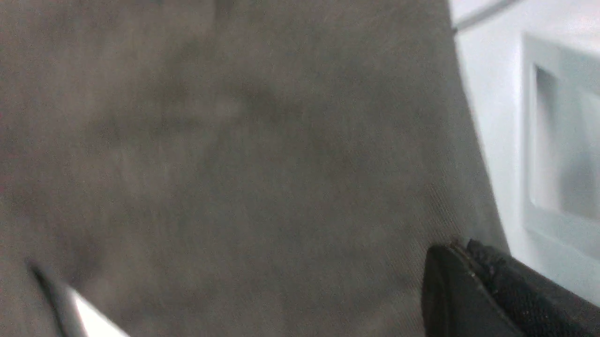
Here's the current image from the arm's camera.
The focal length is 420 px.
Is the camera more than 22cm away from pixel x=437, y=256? No.
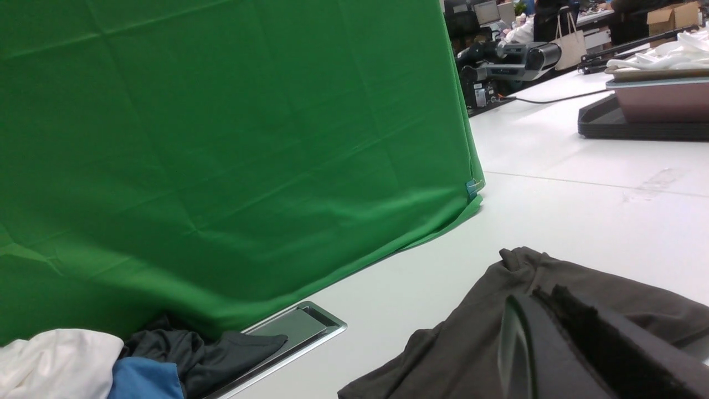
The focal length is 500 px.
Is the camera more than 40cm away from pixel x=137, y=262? Yes.
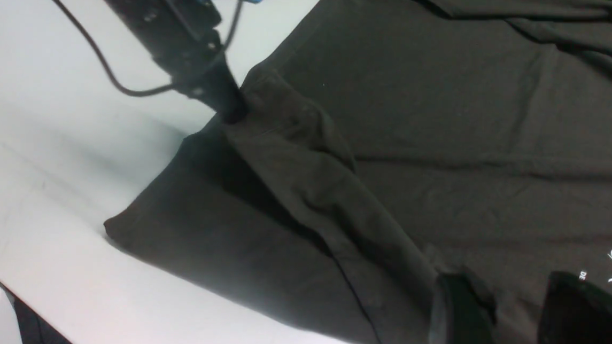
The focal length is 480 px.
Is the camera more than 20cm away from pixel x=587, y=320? No.
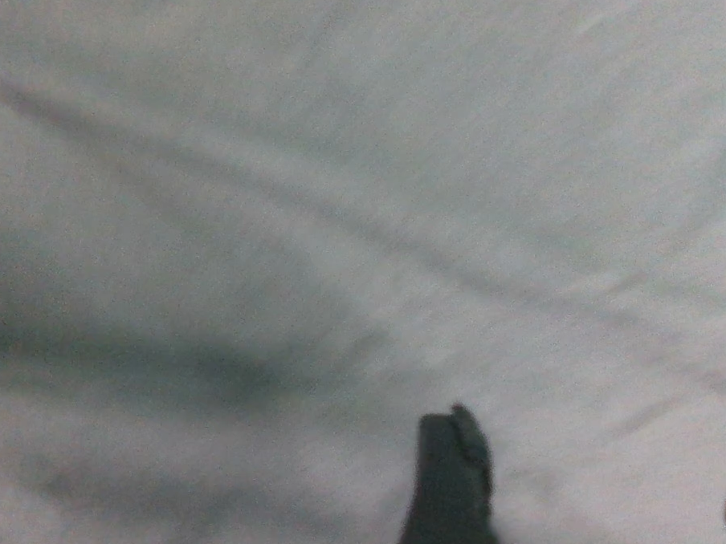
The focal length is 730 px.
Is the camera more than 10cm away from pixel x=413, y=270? Yes.
